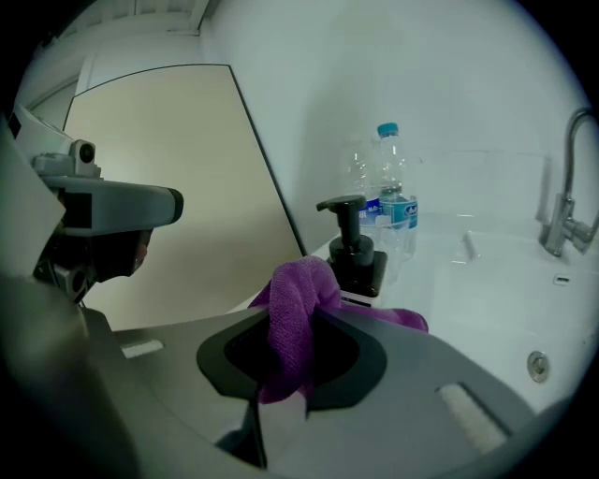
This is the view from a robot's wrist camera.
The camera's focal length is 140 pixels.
Input: Guess how far the dispenser at <357, 258> is from the lens. (Unit: mm)
Output: 126
Input: Guess how far the cloth at <298, 292> is from the lens. (Unit: mm)
Output: 86
Input: Guess how far pixel <250, 263> is from the lens. (Unit: mm)
Output: 542
Input: Guess how far pixel <191, 191> is from the lens. (Unit: mm)
Output: 447
Input: Guess how far pixel <202, 129> is from the lens. (Unit: mm)
Output: 454
Input: Guess how far pixel <368, 137> is from the lens. (Unit: mm)
Output: 292
Input: distance camera pixel <277, 115>
(Unit: mm)
Output: 452
